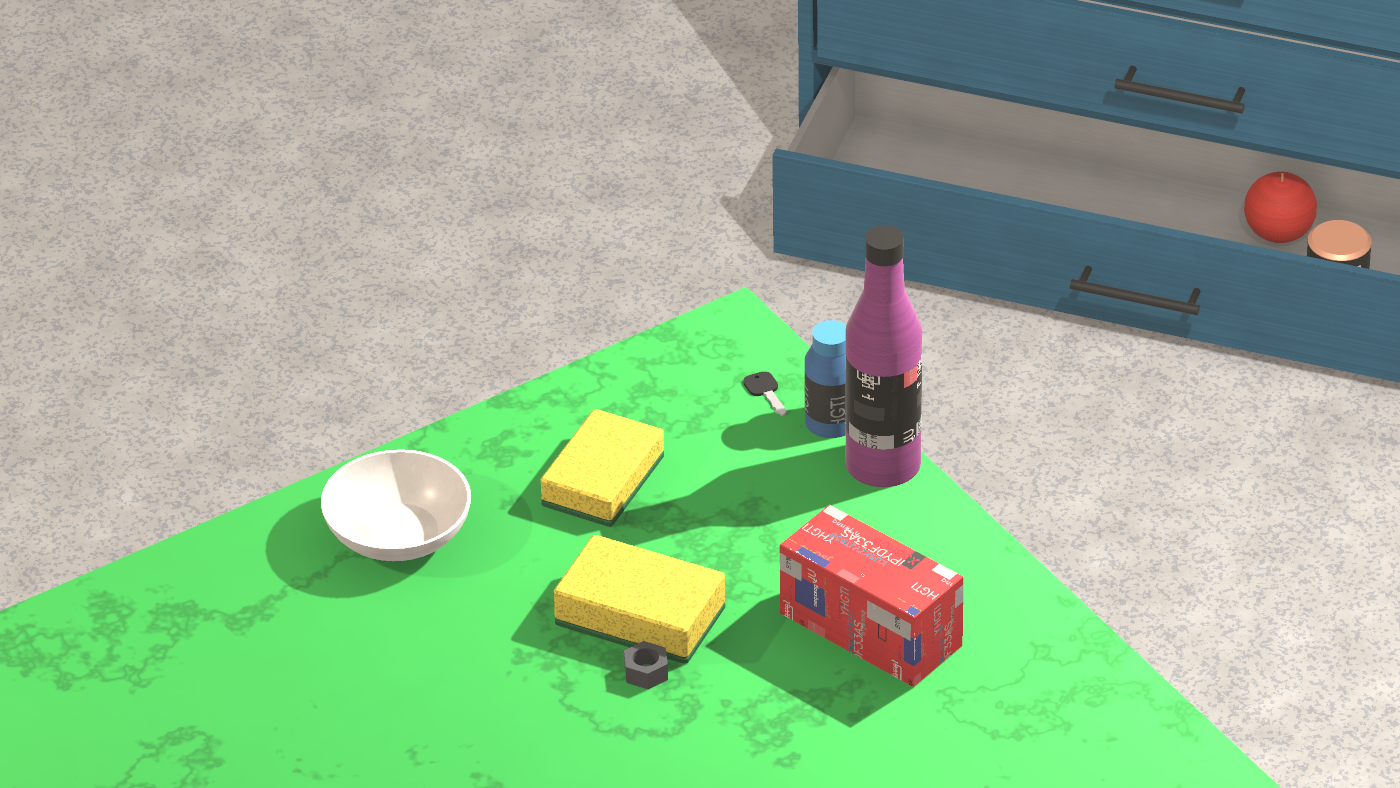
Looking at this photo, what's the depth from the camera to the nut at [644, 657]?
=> From the lens, the nut at [644, 657] is about 4.68 m away.
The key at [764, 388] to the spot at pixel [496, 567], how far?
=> The vector from the key at [764, 388] to the spot at pixel [496, 567] has a length of 0.30 m.
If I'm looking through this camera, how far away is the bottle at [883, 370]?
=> In this image, the depth of the bottle at [883, 370] is roughly 4.76 m.
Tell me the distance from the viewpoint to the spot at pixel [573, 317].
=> The range from the camera to the spot at pixel [573, 317] is 6.47 m.
